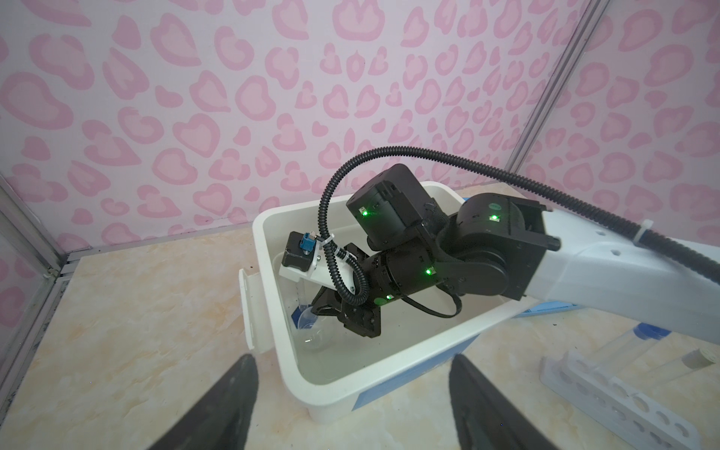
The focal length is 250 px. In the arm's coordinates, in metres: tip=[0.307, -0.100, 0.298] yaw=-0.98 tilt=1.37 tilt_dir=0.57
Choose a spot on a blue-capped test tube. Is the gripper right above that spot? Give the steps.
Blue-capped test tube: pixel (615, 347)
Going straight down, the gripper lands: below the image
Offset right in the image: about 0.356 m
Offset up in the image: about 0.111 m
Image right, in the arm's axes = (cos(yaw), sin(yaw)) = (cos(-0.98), sin(-0.98)) = (0.557, -0.830)
Image up, in the arm's axes = (-sin(yaw), cos(yaw)) = (0.830, 0.557)
Move = offset right * image right + offset up * image up = 0.356 * (0.557, -0.830) + 0.111 * (0.830, 0.557) = (0.290, -0.234) m
Goal = tip + move = (0.307, -0.100) + (0.290, -0.234) = (0.597, -0.334) m
Length of the move = sqrt(0.290^2 + (-0.234)^2) = 0.373 m
Lined up (within 0.02 m)? 0.373 >= 0.02, so no
